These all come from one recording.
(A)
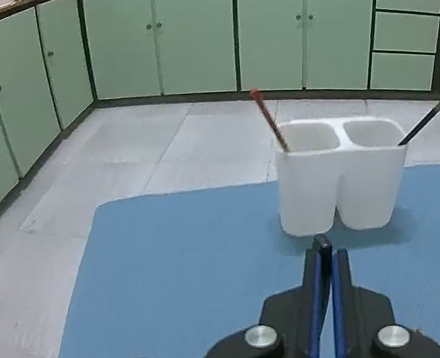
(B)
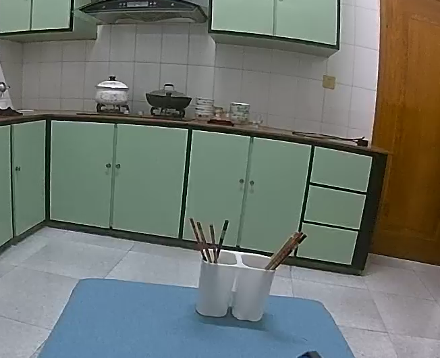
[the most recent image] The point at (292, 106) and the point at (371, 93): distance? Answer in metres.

0.61

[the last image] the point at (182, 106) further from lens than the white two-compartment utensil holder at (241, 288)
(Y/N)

Y

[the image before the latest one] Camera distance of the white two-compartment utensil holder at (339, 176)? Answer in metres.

0.42

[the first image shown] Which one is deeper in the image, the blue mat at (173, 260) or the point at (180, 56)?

point at (180, 56)

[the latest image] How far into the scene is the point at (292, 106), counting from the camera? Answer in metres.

2.95

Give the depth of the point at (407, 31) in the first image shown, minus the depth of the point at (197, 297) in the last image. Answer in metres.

0.90

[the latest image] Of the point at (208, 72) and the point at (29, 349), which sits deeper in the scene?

point at (208, 72)

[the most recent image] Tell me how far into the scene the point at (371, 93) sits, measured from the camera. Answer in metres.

2.87

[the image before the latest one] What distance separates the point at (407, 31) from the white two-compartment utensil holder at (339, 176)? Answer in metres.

1.81

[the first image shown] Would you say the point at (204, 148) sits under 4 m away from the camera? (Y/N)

Y

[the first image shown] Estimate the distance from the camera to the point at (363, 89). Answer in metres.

2.04

